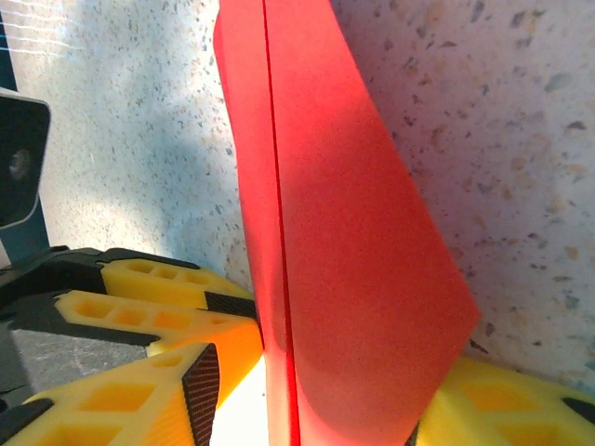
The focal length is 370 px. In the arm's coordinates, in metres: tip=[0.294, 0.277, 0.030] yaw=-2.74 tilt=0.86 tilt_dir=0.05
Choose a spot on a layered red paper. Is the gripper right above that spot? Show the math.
Layered red paper: pixel (368, 311)
Where the gripper would land: (305, 361)
Offset right in the picture ≈ 0.018 m
Offset up in the picture ≈ 0.019 m
Picture right, in the arm's axes = (cos(yaw), sin(yaw)) = (cos(-2.74), sin(-2.74)) = (-0.920, -0.391)
Picture up, in the arm's axes = (-sin(yaw), cos(yaw)) = (0.391, -0.920)
Move = offset right × picture right + offset up × picture up = 0.018 × (-0.920, -0.391) + 0.019 × (0.391, -0.920) = (-0.009, -0.025) m
Goal = tip + move = (0.294, 0.277) + (-0.009, -0.025) = (0.285, 0.252) m
Length of the move = √((-0.009)² + (-0.025)²) = 0.027 m
Lined up (within 0.02 m)? 0.027 ≥ 0.02, so no
